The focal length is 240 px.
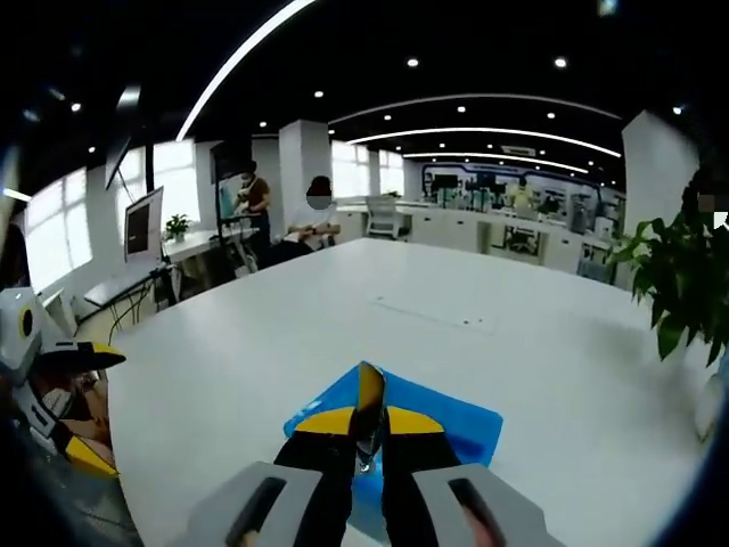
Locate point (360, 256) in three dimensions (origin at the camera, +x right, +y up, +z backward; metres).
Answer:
(-0.027, 0.120, -0.868)

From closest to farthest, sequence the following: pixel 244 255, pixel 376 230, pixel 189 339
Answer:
1. pixel 189 339
2. pixel 244 255
3. pixel 376 230

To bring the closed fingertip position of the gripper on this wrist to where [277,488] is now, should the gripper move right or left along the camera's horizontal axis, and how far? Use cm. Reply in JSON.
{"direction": "left", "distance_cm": 2.8}

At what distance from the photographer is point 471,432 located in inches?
7.60

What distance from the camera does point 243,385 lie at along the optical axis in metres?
0.289

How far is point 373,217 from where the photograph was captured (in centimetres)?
294.3

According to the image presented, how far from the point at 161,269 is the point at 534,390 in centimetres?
90.0

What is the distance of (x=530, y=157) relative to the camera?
365.3cm

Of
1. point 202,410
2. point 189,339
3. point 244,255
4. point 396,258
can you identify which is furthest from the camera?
point 244,255

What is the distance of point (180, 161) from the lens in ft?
9.344

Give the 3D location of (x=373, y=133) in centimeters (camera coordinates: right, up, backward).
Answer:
(10.9, 326.8, -428.2)

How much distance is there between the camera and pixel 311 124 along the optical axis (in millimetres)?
3172

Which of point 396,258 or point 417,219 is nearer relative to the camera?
point 396,258

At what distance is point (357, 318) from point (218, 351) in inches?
10.69

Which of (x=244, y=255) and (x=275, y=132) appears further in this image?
(x=275, y=132)

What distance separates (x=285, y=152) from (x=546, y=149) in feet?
16.464

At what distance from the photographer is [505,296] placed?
524 millimetres

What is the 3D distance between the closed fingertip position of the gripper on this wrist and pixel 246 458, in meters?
0.186

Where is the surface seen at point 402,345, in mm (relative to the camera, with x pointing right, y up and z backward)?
(56, -90, -378)

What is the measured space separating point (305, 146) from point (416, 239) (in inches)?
93.19

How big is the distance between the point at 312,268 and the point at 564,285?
826 mm

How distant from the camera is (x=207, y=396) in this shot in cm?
26.0

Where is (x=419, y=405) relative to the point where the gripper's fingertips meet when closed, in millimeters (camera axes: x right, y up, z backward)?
(50, -57, -100)

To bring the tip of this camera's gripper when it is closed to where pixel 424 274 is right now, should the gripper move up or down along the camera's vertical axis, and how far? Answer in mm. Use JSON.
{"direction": "up", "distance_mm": 108}

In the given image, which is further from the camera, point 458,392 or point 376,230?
point 376,230

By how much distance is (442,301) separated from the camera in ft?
1.696

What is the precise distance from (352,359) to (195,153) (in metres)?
4.850
